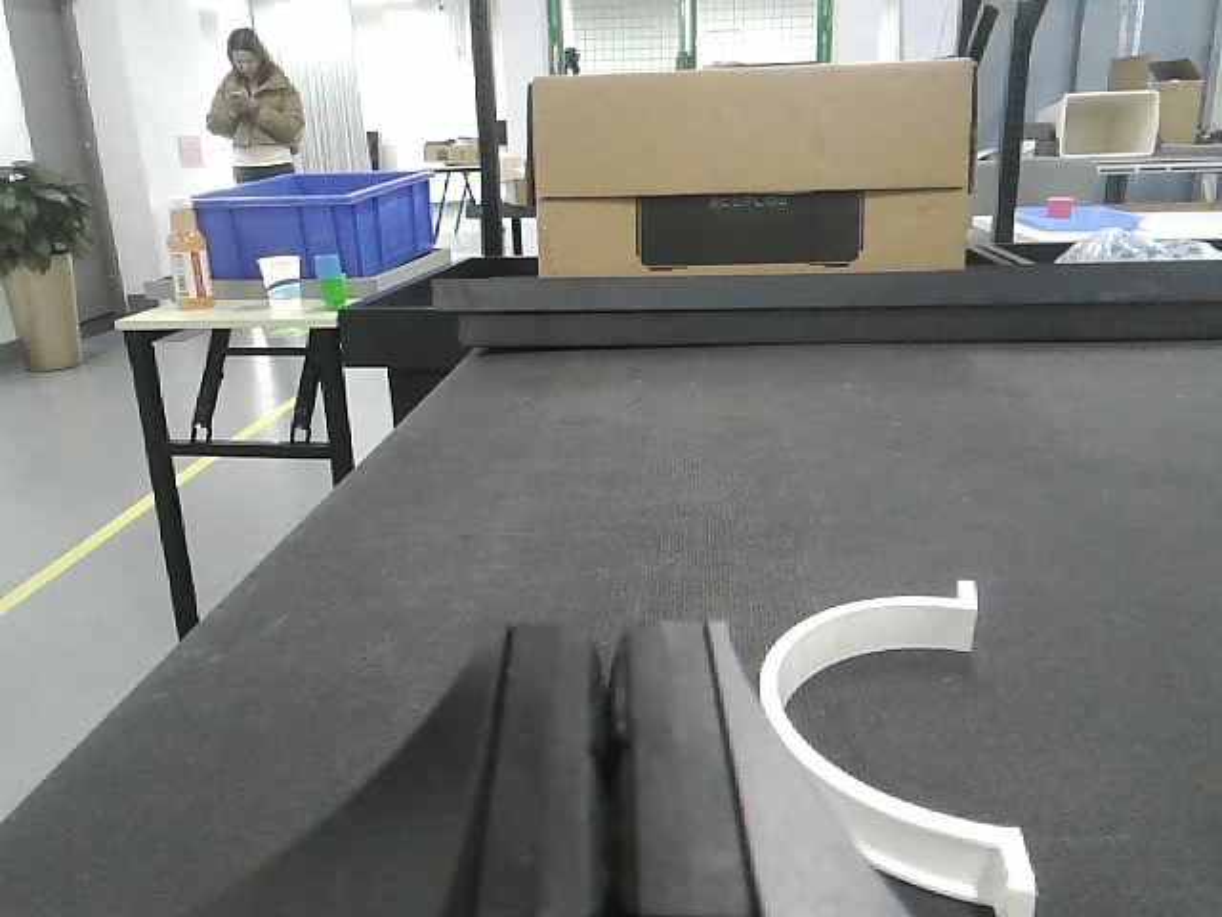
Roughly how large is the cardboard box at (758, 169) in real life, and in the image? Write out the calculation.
Actual span: about 45.7 cm
Endpoints: (533, 176), (967, 163)
Span in pixels = sqrt((967 - 533)^2 + (176 - 163)^2) = 434 px
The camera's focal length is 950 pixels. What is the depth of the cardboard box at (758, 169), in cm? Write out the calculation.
Depth = focal length * actual span / span in pixels = 950 * 45.7 / 434 = 100.0 cm
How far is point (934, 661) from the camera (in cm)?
43.6
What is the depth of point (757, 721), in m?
0.09
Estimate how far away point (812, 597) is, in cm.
50.0
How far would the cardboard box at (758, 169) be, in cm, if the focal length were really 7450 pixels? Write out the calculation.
Depth = focal length * actual span / span in pixels = 7450 * 45.7 / 434 = 784.5 cm
